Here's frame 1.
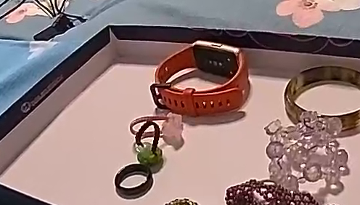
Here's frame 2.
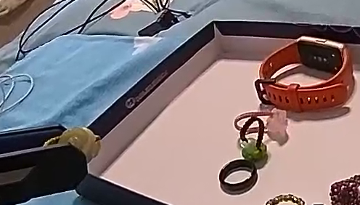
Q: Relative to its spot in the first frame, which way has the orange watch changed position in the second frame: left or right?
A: right
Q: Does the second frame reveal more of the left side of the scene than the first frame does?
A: yes
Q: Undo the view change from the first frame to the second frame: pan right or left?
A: right
